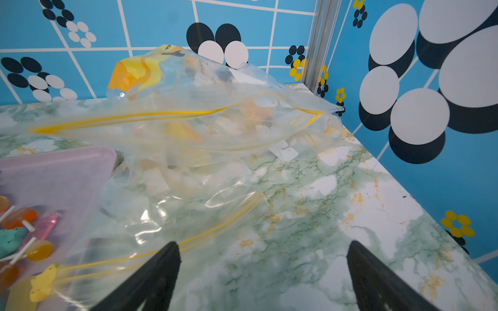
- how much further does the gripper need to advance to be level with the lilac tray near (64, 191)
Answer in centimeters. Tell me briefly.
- Estimated 9.1 cm.
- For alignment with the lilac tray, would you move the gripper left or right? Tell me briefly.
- Should be left.
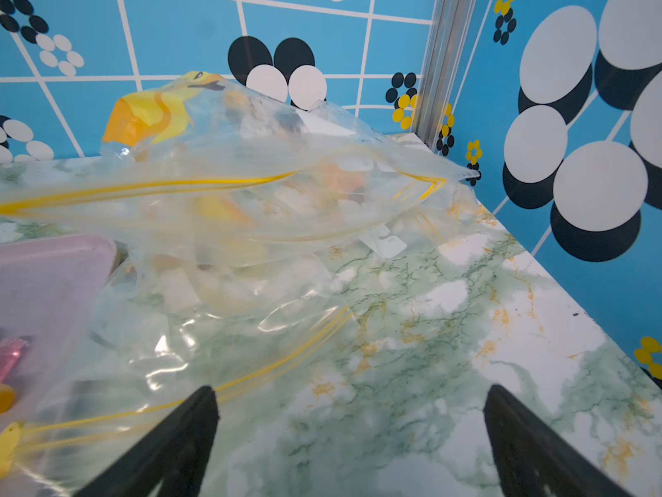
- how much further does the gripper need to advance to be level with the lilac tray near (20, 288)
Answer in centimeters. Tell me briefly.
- Estimated 10.3 cm.
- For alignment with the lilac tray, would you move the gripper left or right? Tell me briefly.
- Should be left.
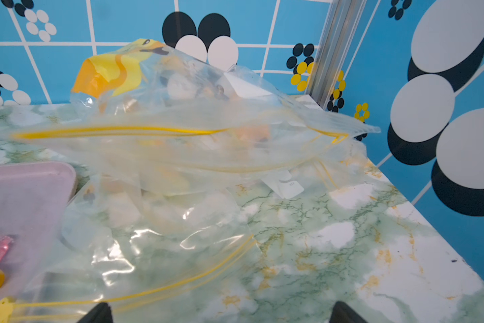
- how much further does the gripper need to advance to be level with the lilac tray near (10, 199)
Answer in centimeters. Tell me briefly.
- Estimated 12.9 cm.
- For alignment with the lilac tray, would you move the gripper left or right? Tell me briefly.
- Should be left.
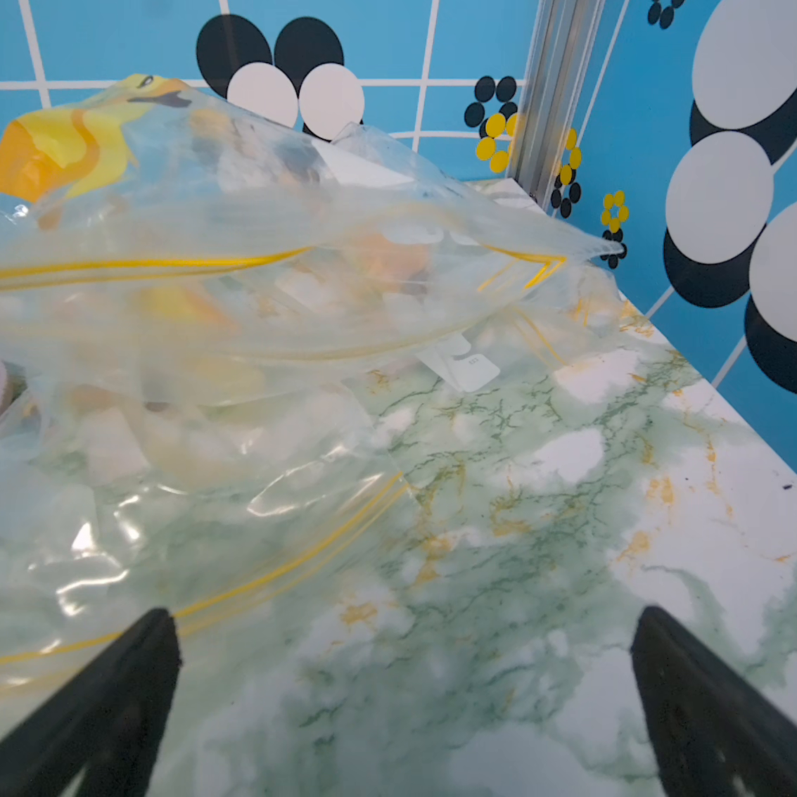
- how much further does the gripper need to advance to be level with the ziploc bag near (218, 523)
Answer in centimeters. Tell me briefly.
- Estimated 8.2 cm.
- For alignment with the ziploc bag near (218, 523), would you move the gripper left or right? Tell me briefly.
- Should be left.
